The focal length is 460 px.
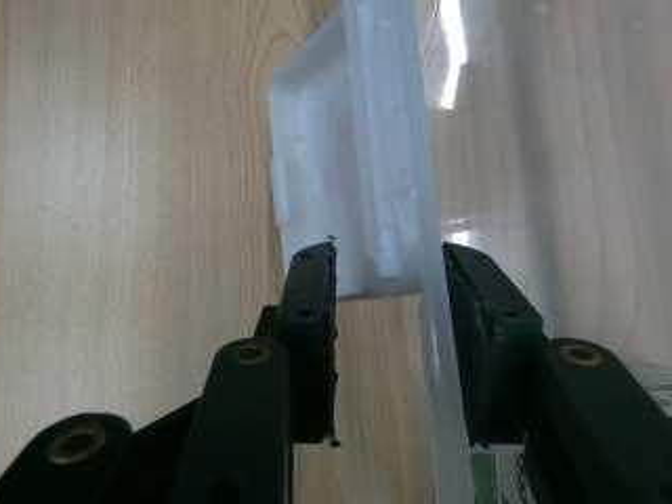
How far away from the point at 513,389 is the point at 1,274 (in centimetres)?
19.9

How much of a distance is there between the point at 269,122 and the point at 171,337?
0.311 feet

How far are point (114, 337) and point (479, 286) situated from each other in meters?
0.153

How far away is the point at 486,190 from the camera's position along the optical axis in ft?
0.594

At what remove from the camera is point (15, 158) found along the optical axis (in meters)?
0.192

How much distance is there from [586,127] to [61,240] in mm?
218

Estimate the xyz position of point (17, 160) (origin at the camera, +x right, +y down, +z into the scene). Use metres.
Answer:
(-0.132, -0.038, 0.191)

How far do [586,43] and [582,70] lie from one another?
0.040 ft

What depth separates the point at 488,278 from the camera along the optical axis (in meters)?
0.084

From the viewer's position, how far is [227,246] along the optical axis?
184 mm

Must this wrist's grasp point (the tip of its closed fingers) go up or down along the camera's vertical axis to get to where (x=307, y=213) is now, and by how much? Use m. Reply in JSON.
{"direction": "up", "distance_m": 0.020}

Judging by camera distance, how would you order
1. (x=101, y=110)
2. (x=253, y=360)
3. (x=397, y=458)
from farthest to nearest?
1. (x=101, y=110)
2. (x=397, y=458)
3. (x=253, y=360)

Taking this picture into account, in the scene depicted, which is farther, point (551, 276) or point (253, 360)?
point (551, 276)

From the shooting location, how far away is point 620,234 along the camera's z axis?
177 mm

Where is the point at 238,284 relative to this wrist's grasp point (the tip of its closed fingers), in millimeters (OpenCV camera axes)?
(-50, 6, 70)

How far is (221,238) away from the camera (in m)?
0.184

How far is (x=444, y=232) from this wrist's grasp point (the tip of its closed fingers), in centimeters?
7.6

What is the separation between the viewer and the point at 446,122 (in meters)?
0.185

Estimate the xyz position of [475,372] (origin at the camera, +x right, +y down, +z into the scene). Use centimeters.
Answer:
(2.4, 2.1, 7.7)

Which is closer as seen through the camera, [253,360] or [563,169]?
[253,360]

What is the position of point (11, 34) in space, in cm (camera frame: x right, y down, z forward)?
(-13.9, -9.3, 19.8)

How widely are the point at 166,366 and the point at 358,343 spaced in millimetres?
75

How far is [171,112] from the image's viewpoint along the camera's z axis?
19.1 cm

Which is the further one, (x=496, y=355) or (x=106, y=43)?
(x=106, y=43)

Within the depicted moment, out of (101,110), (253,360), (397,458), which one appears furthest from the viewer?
(101,110)

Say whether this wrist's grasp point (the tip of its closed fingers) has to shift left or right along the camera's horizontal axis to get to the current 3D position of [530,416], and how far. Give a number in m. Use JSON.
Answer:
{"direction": "right", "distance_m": 0.019}

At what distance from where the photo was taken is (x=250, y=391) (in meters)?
0.063
